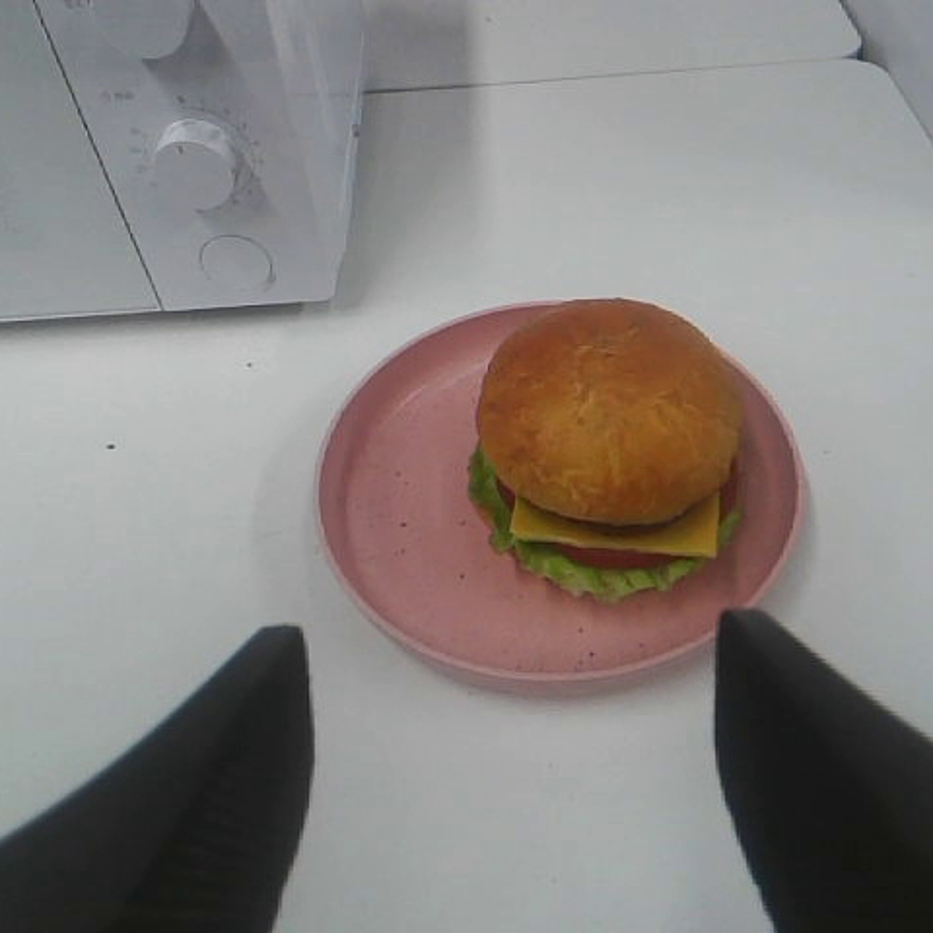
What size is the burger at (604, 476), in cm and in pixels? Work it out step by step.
True span ≈ 11.4 cm
Edges: (602, 599), (608, 300)
Span in pixels = √((608 - 602)² + (599 - 300)²) = 299 px
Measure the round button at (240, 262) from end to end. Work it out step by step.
True span ≈ 3.5 cm
Edges: (201, 262), (271, 262)
Span in pixels = 271 - 201 = 70 px
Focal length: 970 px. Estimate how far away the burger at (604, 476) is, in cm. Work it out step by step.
Distance = focal length · true span / span in pixels = 970 · 11.4 / 299 = 37.0 cm
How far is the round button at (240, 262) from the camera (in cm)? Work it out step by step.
Distance = focal length · true span / span in pixels = 970 · 3.5 / 70 = 48.5 cm
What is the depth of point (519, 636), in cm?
38.7
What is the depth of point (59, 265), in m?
0.486
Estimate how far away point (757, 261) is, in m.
0.547
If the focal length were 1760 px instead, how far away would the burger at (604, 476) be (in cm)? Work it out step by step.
Distance = focal length · true span / span in pixels = 1760 · 11.4 / 299 = 67.1 cm
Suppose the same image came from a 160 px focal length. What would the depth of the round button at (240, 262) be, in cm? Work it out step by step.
Distance = focal length · true span / span in pixels = 160 · 3.5 / 70 = 8.0 cm
